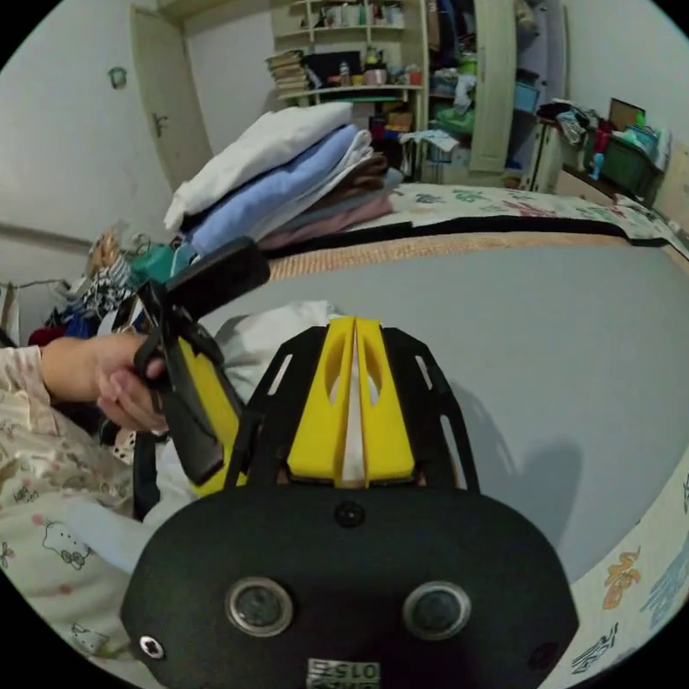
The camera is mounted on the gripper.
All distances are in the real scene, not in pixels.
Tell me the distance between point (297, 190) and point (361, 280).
12.7 inches

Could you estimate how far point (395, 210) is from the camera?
33.0 inches

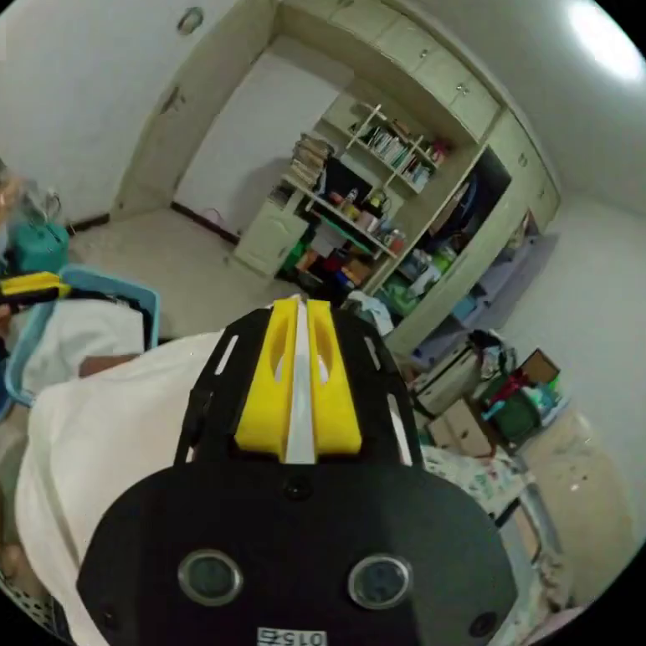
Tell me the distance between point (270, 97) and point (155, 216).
93.7 inches

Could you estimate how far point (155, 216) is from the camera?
99.8 inches

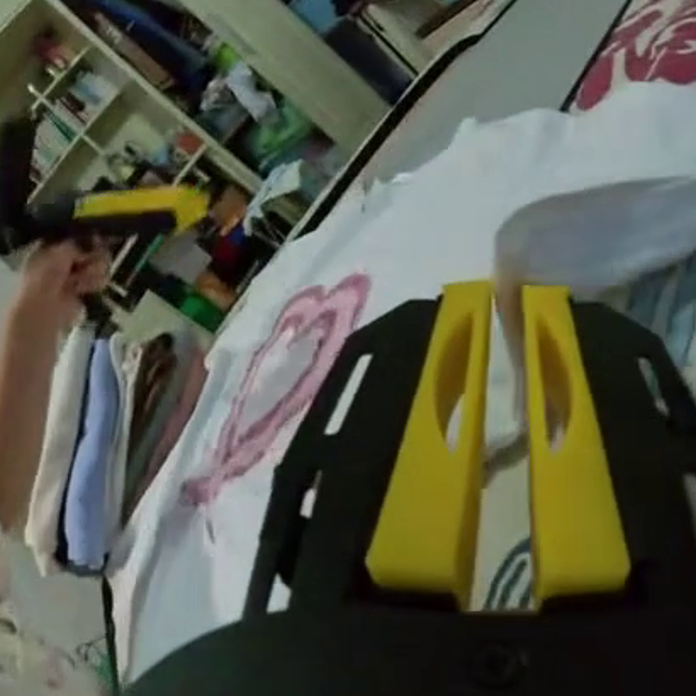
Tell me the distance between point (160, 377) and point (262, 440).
26.9 inches

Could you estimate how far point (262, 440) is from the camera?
24.7 inches

